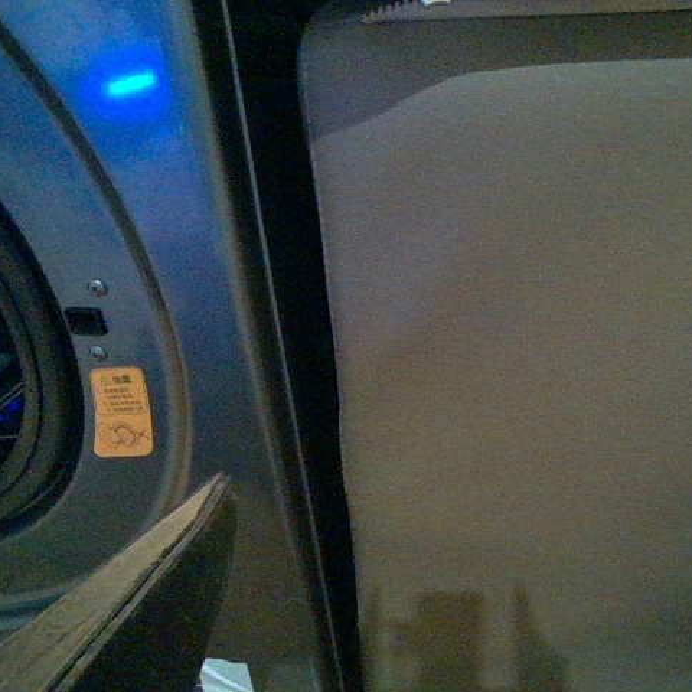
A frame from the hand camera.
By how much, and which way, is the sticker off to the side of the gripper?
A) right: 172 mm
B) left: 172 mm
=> B
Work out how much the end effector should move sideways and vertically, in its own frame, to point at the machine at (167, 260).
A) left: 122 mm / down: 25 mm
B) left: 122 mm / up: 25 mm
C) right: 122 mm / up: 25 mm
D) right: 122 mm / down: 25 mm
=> A
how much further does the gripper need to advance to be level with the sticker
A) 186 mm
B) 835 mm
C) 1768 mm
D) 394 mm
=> A
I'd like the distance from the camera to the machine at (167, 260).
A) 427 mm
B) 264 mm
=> B
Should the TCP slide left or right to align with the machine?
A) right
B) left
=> B
